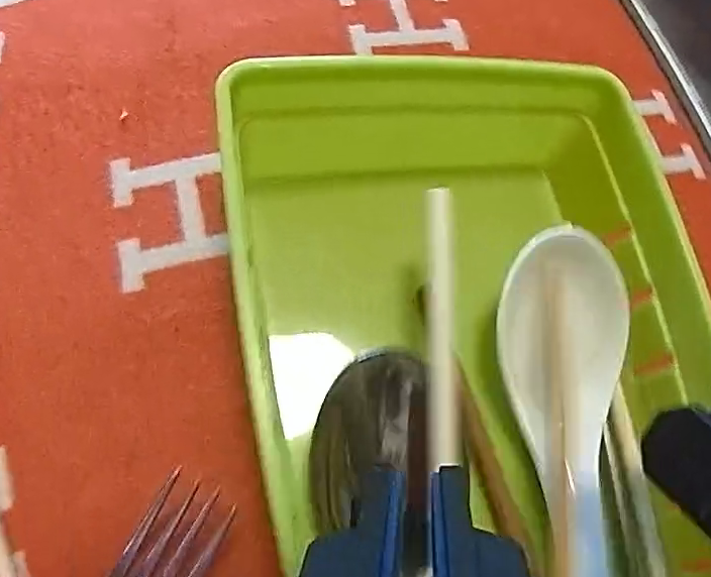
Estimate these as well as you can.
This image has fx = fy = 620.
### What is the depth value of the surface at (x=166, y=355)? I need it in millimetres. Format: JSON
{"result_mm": 165}

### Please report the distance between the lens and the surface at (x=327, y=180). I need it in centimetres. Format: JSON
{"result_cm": 18.9}

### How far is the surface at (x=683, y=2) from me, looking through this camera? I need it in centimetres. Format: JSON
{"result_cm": 56.4}

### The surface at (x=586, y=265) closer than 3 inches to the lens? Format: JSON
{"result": false}

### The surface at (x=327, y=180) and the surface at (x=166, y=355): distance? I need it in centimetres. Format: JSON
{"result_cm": 7.1}

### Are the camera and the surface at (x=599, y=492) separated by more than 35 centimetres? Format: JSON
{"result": false}

